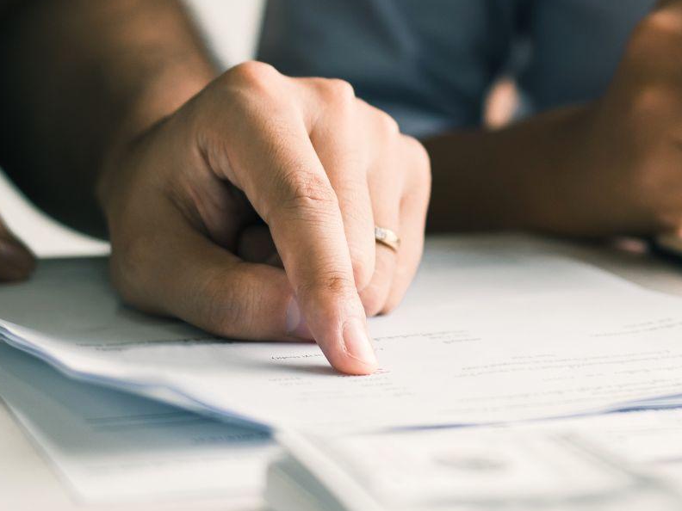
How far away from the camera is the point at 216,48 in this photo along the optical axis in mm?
1094

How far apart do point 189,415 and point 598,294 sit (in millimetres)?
264

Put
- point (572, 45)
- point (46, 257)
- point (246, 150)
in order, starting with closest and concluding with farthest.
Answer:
point (246, 150) < point (46, 257) < point (572, 45)

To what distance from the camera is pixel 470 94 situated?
1.21 meters

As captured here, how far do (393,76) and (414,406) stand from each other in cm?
66

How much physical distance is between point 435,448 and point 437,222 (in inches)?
23.6

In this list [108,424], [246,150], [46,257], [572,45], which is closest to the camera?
[108,424]

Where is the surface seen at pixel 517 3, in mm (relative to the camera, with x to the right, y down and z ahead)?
(148, -212, 1220)

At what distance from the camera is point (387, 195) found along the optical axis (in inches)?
26.1

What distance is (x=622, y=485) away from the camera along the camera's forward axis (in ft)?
1.24

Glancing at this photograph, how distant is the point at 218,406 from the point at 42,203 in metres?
0.59

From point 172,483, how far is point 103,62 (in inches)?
21.3

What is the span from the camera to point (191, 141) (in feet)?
2.14

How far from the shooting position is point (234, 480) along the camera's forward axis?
464 millimetres

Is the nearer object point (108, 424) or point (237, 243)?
point (108, 424)

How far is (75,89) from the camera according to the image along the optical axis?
0.98m

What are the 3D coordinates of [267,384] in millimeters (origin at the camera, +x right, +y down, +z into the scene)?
(-26, 47, 542)

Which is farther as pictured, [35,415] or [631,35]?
[631,35]

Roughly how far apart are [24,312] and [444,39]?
55 centimetres

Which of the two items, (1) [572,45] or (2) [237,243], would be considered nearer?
(2) [237,243]

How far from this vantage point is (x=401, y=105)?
3.82ft

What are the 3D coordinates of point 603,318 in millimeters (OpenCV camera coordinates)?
(119, 29, 662)

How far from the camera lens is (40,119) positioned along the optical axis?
1022mm
